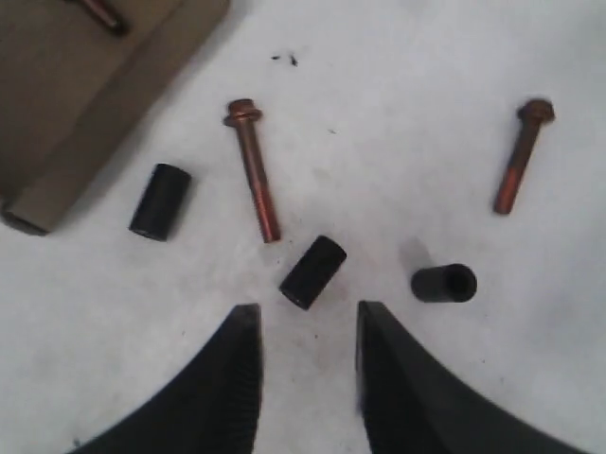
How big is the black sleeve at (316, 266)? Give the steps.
Real span ≈ 3.1 cm
Opposite edges: (290, 301), (335, 242)
Apparent span = sqrt((335 - 290)^2 + (301 - 242)^2) = 74 px
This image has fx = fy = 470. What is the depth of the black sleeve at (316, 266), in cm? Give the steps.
Distance from the camera = focal length * real span / apparent span = 470 * 3.1 / 74 = 19.7 cm
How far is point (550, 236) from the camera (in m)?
0.223
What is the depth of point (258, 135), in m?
0.211
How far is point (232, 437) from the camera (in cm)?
8.0
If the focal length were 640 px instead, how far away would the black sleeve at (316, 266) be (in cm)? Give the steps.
Distance from the camera = focal length * real span / apparent span = 640 * 3.1 / 74 = 26.8 cm
